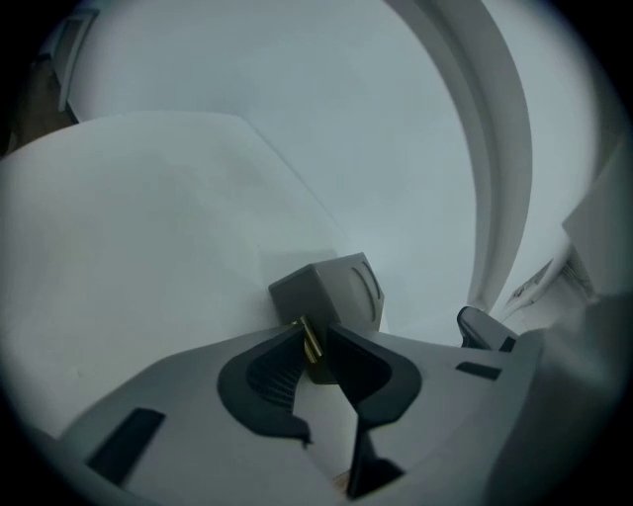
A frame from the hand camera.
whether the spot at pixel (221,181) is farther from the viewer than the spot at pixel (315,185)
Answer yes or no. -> no
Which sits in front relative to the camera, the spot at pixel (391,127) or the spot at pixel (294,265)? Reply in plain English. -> The nearer one is the spot at pixel (294,265).
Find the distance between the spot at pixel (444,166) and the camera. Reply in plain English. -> Roughly 14.6 inches from the viewpoint.
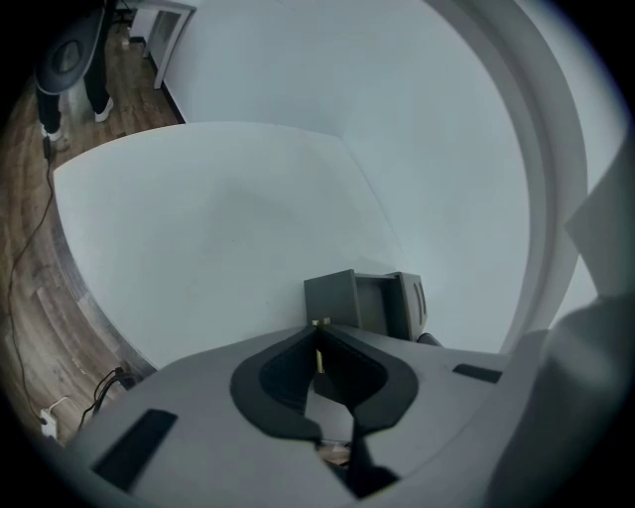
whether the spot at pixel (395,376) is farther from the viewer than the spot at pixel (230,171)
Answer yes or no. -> no
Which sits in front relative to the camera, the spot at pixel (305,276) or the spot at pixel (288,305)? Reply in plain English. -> The nearer one is the spot at pixel (288,305).
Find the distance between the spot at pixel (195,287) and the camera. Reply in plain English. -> Roughly 3.3 inches from the viewpoint.
